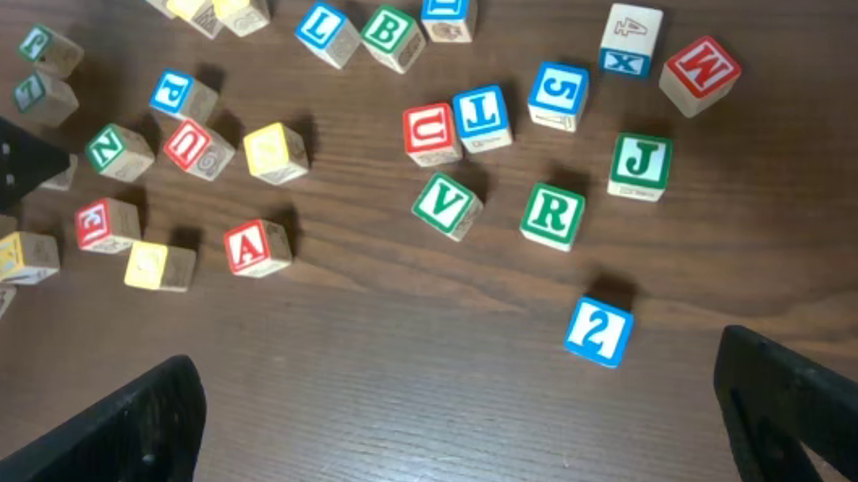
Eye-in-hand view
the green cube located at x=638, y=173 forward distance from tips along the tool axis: 199 millimetres
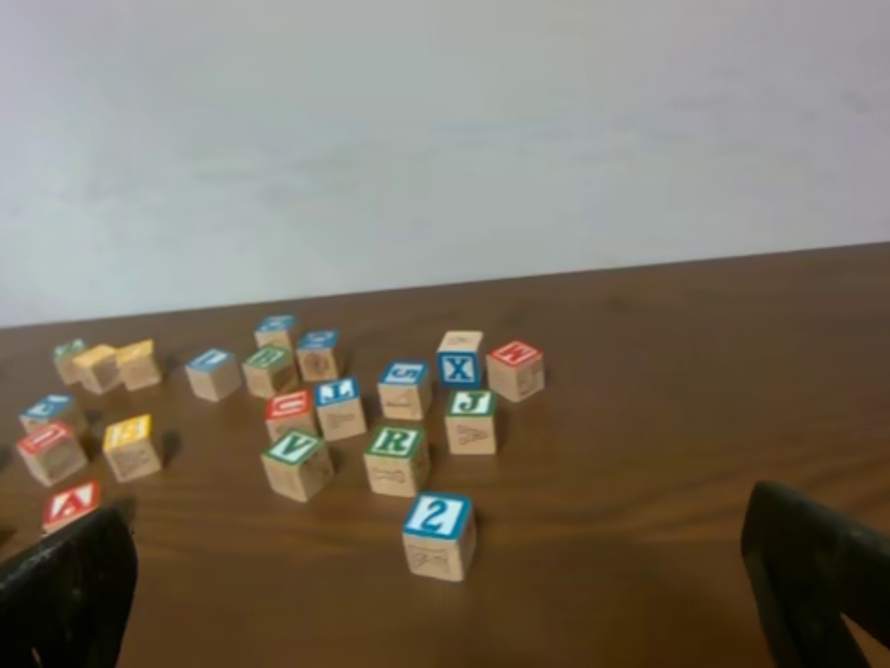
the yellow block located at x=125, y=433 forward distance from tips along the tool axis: 276 millimetres
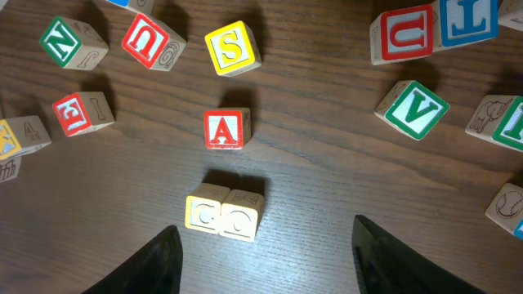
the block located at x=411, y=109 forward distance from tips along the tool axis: 96 millimetres
